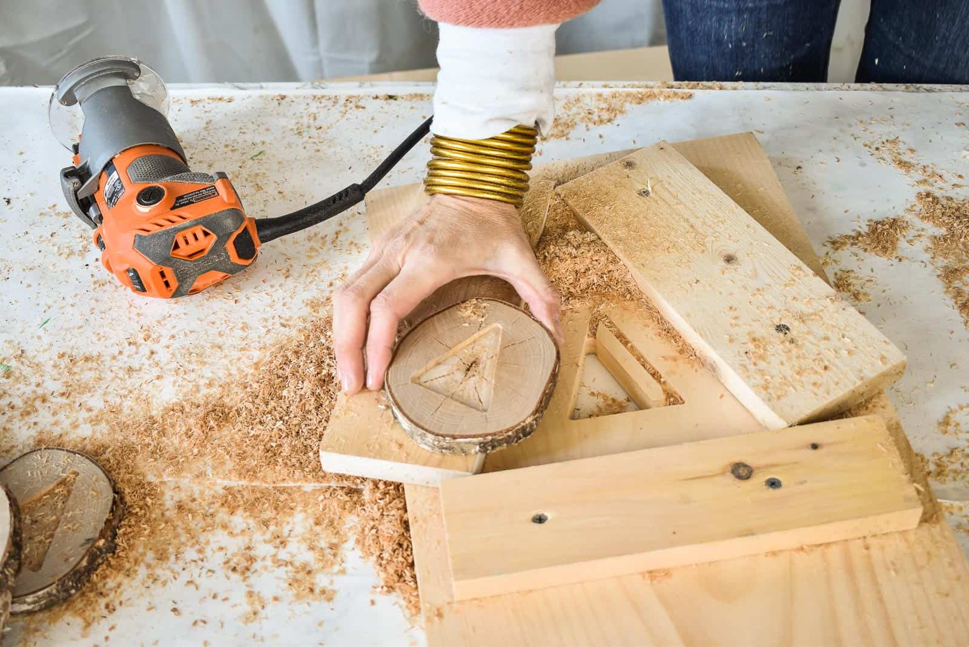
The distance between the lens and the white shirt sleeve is 26.9 in.
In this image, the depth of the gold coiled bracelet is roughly 28.7 in.
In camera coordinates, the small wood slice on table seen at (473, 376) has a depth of 26.0 in.
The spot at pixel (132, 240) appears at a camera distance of 29.4 in.
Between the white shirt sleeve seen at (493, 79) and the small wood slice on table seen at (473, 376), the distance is 7.5 in.
